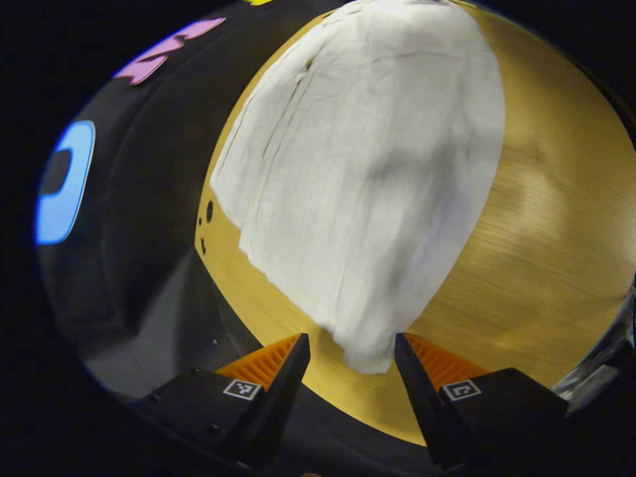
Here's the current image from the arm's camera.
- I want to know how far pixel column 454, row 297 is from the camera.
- 10.9 centimeters.
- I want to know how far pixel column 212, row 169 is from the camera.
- 45.7 centimeters.
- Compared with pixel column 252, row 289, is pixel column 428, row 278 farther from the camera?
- No.
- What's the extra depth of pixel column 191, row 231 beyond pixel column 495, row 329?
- 43.1 centimeters.
